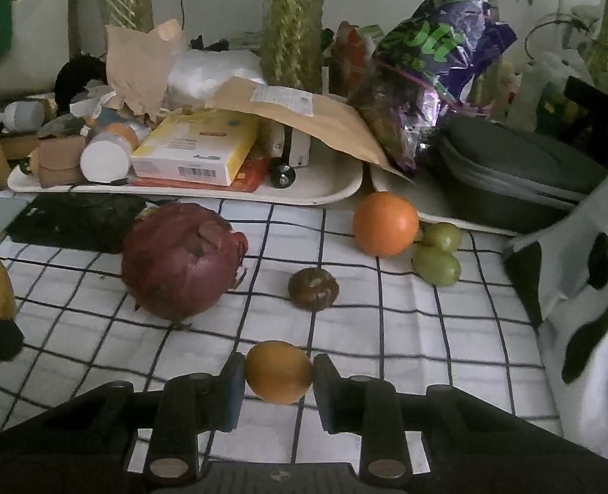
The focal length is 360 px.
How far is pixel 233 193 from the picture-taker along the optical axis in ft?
1.078

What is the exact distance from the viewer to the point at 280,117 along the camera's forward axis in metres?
0.300

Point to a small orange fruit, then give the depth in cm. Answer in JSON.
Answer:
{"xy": [279, 378], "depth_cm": 13.4}

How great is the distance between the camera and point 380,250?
28.3 centimetres

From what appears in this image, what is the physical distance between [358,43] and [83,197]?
0.576 metres

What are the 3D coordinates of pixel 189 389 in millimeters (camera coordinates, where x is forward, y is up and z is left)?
(83, -35, 28)

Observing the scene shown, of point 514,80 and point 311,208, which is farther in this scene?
point 514,80

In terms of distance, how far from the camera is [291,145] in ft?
1.224

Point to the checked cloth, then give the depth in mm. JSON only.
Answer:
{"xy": [383, 324], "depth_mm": 245}

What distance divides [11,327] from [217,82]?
14.18 inches

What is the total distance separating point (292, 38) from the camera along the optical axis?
38.7 centimetres

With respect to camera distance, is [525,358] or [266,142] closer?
[525,358]

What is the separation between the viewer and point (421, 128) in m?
0.337

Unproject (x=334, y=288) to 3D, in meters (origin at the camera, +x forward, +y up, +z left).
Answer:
(0.252, -0.028, -0.021)

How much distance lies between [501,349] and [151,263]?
239mm

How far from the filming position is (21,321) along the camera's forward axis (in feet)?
0.736

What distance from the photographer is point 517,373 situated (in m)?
0.217

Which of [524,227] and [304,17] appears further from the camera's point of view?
[304,17]

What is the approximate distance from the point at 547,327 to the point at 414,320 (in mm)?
110
